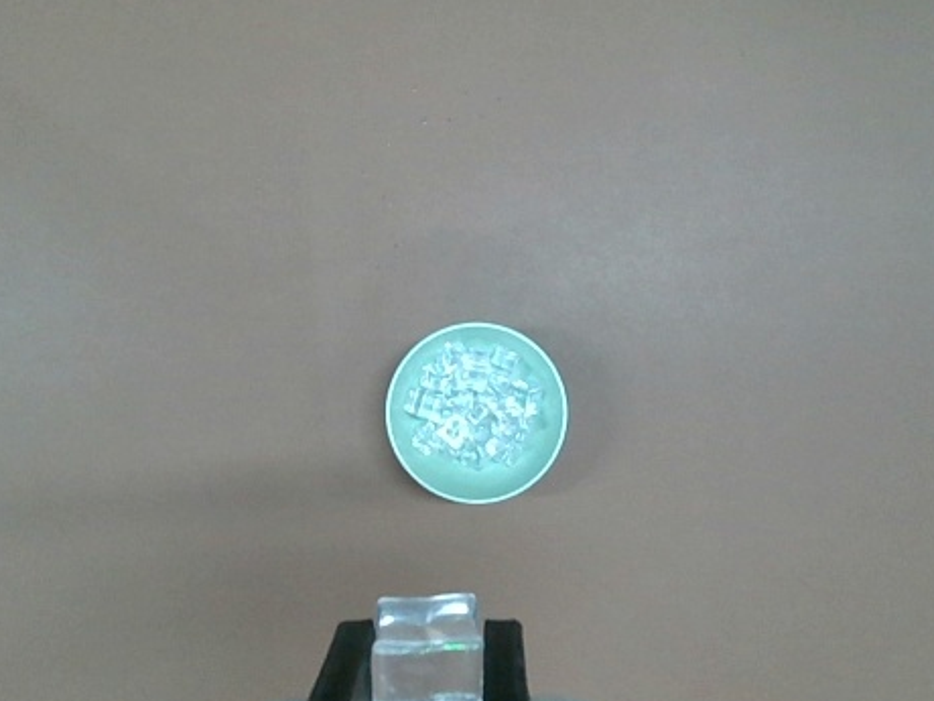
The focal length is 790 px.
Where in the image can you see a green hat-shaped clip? No green hat-shaped clip in this image.
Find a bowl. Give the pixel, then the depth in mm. [405, 462], 594 millimeters
